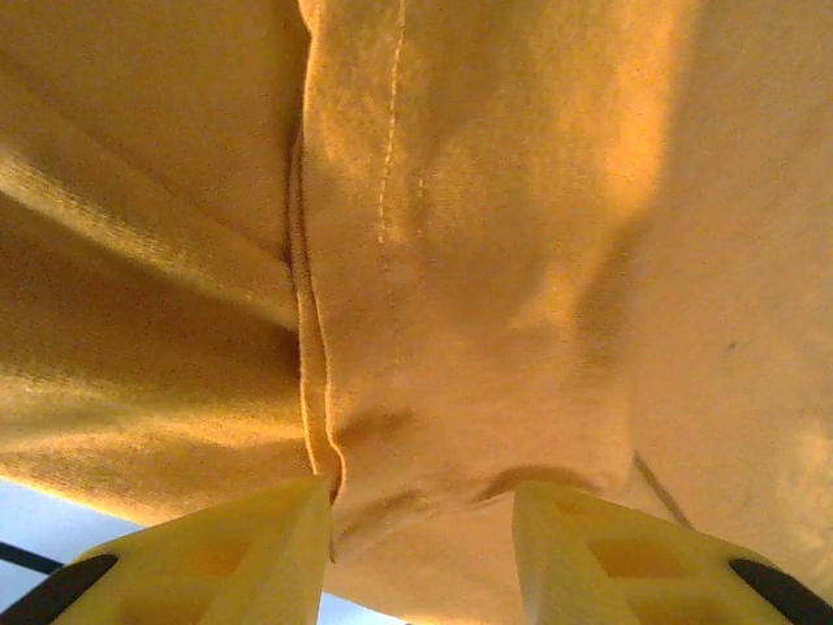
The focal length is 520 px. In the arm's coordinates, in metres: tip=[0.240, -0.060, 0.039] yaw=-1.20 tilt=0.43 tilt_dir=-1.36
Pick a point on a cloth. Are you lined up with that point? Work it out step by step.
Cloth: at (328, 237)
Where the gripper would land: (377, 424)
Gap right in the picture: about -0.007 m
Gap up in the picture: about 0.043 m
Picture right, in the arm's axes = (cos(yaw), sin(yaw)) = (cos(-1.20), sin(-1.20)) = (0.362, -0.932)
Picture up, in the arm's axes = (-sin(yaw), cos(yaw)) = (0.932, 0.362)
Move = gap right * picture right + gap up * picture up = -0.007 * (0.362, -0.932) + 0.043 * (0.932, 0.362) = (0.038, 0.022) m
Target = tip + move = (0.240, -0.060) + (0.038, 0.022) = (0.278, -0.038) m
Length of the move = sqrt(0.038^2 + 0.022^2) = 0.044 m
Lined up (within 0.02 m)? 0.044 >= 0.02, so no
